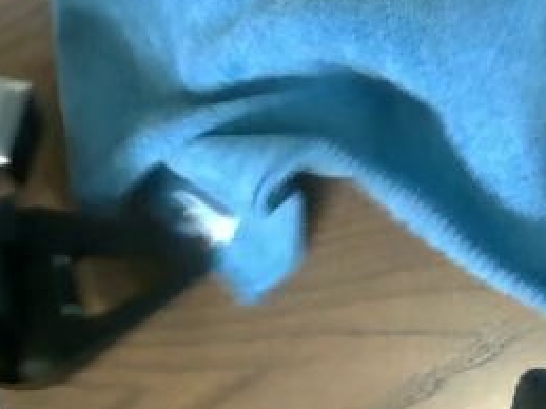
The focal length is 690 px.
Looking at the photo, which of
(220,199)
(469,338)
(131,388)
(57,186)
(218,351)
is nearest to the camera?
(469,338)

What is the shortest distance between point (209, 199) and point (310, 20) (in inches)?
3.33

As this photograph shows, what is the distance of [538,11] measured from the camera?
194mm

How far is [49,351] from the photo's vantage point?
264mm

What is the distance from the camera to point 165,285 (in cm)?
29.5

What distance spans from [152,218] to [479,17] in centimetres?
16.3

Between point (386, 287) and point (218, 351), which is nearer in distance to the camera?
point (386, 287)

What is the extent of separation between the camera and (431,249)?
0.796 ft

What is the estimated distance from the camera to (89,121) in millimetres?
322

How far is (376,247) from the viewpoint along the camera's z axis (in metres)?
0.256

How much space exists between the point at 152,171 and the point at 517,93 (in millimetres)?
156

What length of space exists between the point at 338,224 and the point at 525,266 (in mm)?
78

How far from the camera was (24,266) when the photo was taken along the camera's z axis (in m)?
0.268

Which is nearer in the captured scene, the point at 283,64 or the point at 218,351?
the point at 283,64

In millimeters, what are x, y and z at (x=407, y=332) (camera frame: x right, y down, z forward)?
(48, 46, 251)

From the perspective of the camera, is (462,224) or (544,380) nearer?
(544,380)

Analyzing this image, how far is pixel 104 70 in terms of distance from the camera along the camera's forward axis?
0.317m

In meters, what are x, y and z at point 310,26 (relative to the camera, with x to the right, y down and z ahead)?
(0.013, -0.063, 0.239)

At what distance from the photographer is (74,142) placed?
329mm

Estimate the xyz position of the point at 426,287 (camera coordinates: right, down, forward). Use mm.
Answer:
(54, 29, 245)

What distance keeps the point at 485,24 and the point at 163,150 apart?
13.7 centimetres

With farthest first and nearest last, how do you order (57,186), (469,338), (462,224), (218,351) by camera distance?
(57,186)
(218,351)
(469,338)
(462,224)
